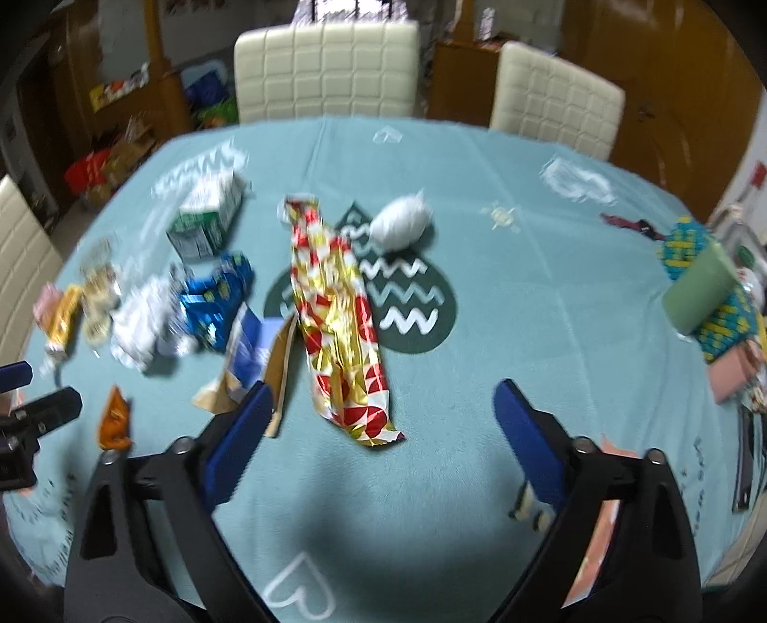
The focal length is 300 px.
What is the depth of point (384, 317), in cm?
21.4
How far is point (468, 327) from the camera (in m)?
0.213
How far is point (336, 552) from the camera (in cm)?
12.3
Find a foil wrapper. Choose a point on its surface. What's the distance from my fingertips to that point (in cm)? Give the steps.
Where the fingertips would meet: pixel (385, 389), depth ≈ 12.9 cm
Foil wrapper: pixel (350, 388), depth ≈ 17.7 cm
Ahead = object depth - fingertip depth = 17.7 - 12.9 = 4.8 cm
Right of the fingertips ≈ -2.1 cm
Down from the fingertips ≈ 1.3 cm
Straight-line distance = √(ahead² + right² + down²) = √(4.8² + (-2.1)² + 1.3²) = 5.4 cm
